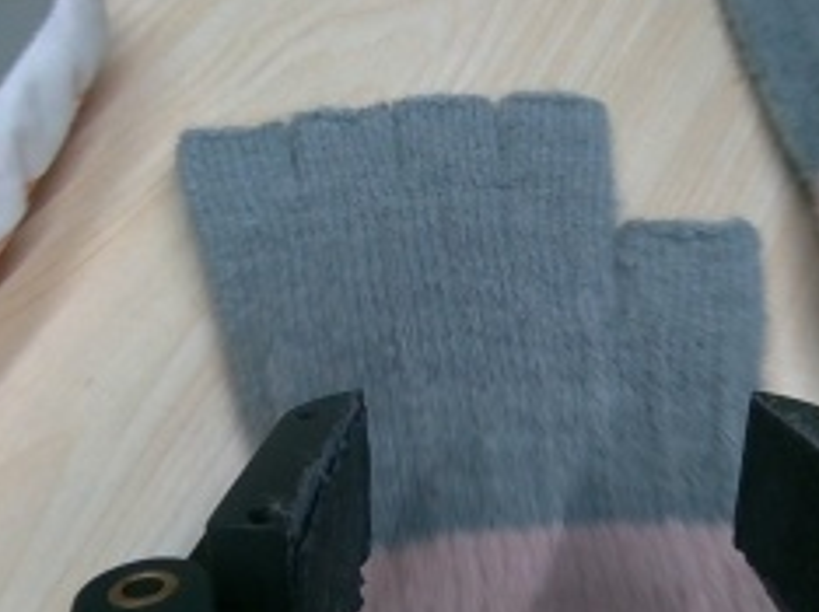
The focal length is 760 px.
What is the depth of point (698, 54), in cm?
19.0
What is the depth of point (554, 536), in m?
0.127
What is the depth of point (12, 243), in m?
0.158
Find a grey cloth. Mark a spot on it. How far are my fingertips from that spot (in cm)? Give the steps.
Where the fingertips would meet: at (554, 452), depth: about 11.4 cm
Grey cloth: at (432, 281), depth: about 14.8 cm
Ahead = object depth - fingertip depth = 14.8 - 11.4 = 3.4 cm
Right of the fingertips: about -2.1 cm
Down from the fingertips: about -3.1 cm
Total distance = sqrt(ahead^2 + right^2 + down^2) = sqrt(3.4^2 + (-2.1)^2 + (-3.1)^2) = 5.1 cm
